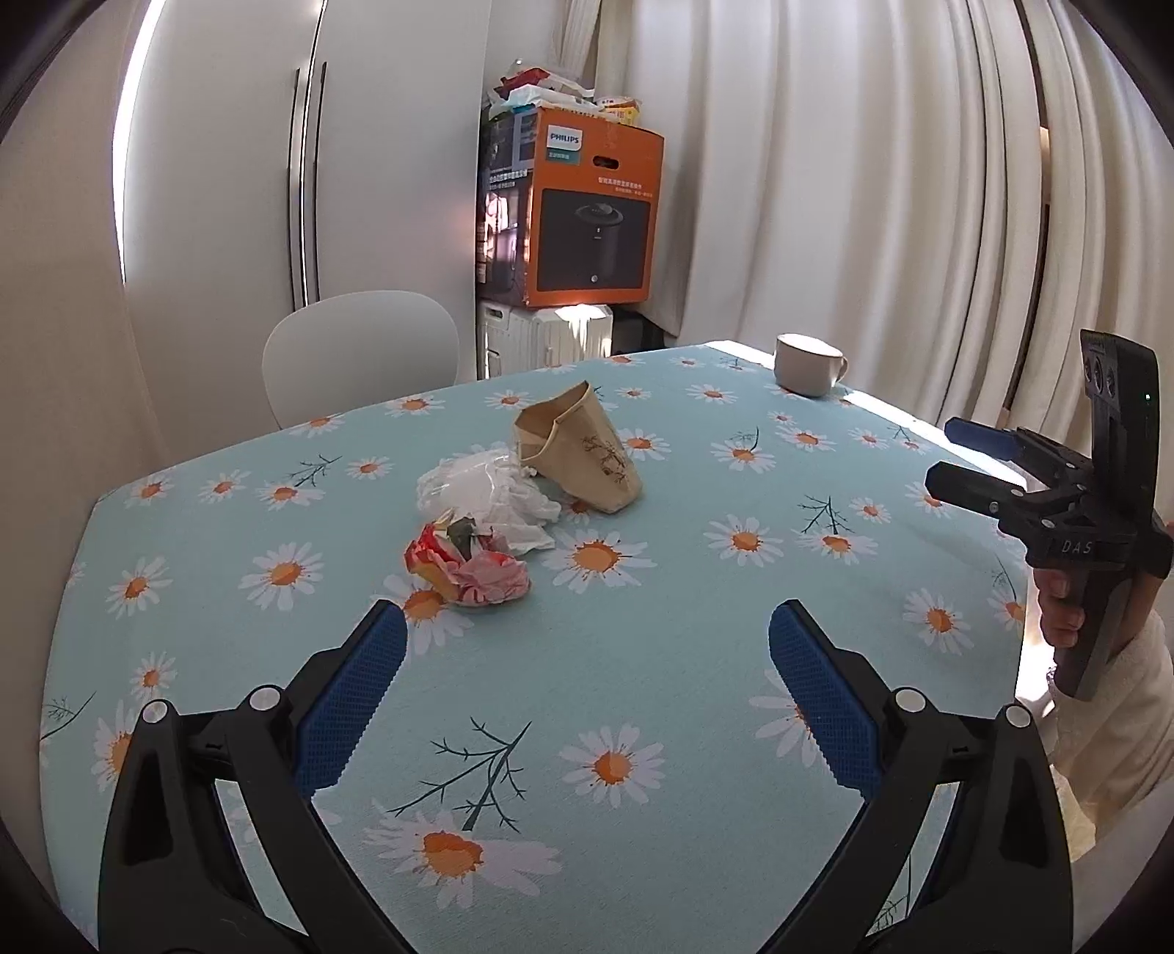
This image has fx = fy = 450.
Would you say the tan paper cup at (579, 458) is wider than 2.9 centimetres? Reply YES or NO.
YES
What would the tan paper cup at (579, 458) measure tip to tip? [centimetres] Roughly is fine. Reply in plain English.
The longest side of the tan paper cup at (579, 458) is approximately 9 centimetres.
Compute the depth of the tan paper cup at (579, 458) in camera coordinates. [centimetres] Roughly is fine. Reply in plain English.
The camera is separated from the tan paper cup at (579, 458) by 30 centimetres.
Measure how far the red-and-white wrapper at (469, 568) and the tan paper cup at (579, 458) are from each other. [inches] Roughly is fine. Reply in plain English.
The 3D distance between the red-and-white wrapper at (469, 568) and the tan paper cup at (579, 458) comes to 5 inches.
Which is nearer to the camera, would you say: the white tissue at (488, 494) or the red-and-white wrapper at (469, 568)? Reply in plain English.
Of the white tissue at (488, 494) and the red-and-white wrapper at (469, 568), the camera is closer to the red-and-white wrapper.
